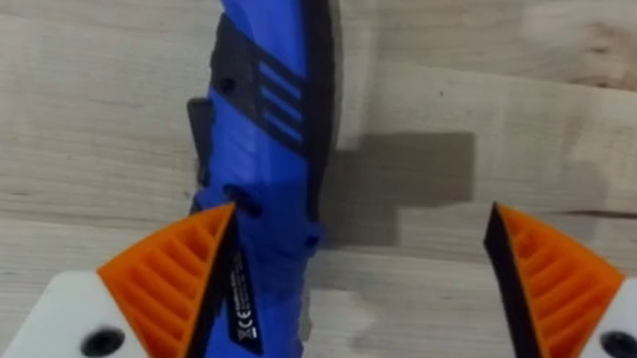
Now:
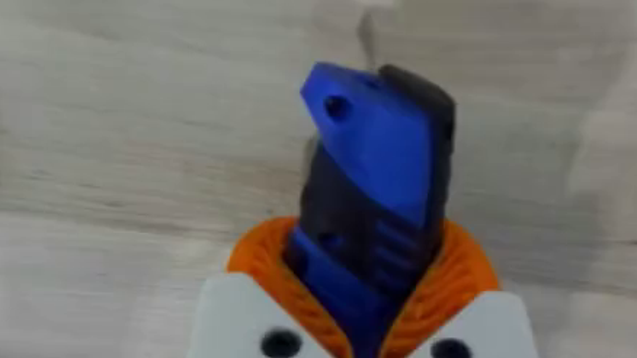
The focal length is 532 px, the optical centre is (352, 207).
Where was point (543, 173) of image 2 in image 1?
[462, 143]
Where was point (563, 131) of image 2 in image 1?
[477, 97]
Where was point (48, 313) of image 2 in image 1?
out of view
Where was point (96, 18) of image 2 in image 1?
out of view
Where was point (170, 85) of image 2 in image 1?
[73, 61]
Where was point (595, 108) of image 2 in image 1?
[505, 72]
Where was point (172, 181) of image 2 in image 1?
[81, 165]
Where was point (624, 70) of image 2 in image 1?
[529, 32]
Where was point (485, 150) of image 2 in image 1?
[401, 120]
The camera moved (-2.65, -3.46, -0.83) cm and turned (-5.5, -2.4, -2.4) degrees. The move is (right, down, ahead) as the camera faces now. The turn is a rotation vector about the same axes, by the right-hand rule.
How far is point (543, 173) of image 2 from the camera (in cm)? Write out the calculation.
In image 1: (462, 143)
Lens distortion: small
Corrected for the turn = (462, 143) rotated by (5.5, 2.4, 2.4) degrees = (491, 95)
Disparity in y = 95 - 173 = -78 px
Pixels from centre = 95 - 207 = -112 px
Depth = (focal length * move down - pixels from centre * move ahead) / disparity = (532 * (-3.46) - (-112) * (-0.83)) / (-78) = (-1840.72 - 92.96) / (-78) = -1933.68 / (-78) = 24.8 cm
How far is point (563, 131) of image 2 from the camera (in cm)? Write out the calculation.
In image 1: (477, 97)
Lens distortion: small
Corrected for the turn = (477, 97) rotated by (5.5, 2.4, 2.4) degrees = (510, 47)
Disparity in y = 47 - 131 = -84 px
Pixels from centre = 47 - 207 = -160 px
Depth = (focal length * move down - pixels from centre * move ahead) / disparity = (532 * (-3.46) - (-160) * (-0.83)) / (-84) = (-1840.72 - 132.8) / (-84) = -1973.52 / (-84) = 23.5 cm
